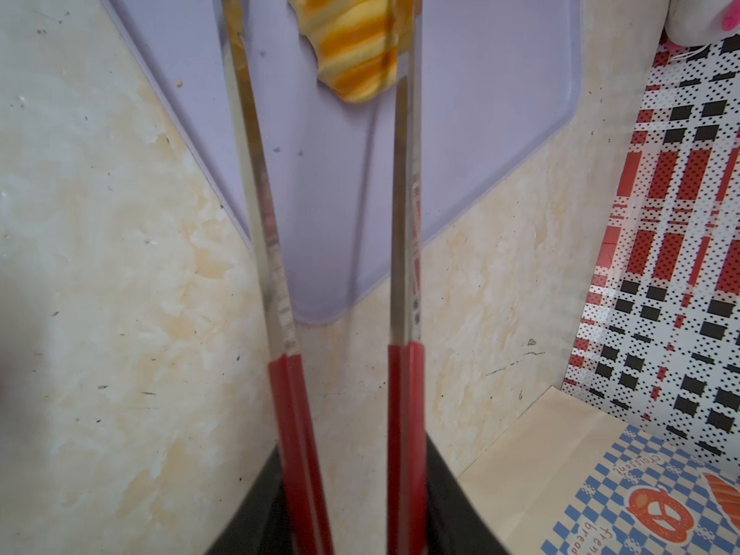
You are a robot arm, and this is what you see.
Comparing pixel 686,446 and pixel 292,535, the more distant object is pixel 686,446.
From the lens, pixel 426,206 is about 260 mm away.
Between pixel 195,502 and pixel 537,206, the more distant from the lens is pixel 537,206.
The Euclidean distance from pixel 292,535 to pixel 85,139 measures 168 mm.
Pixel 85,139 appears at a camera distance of 130 mm.
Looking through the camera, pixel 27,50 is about 114 mm away.
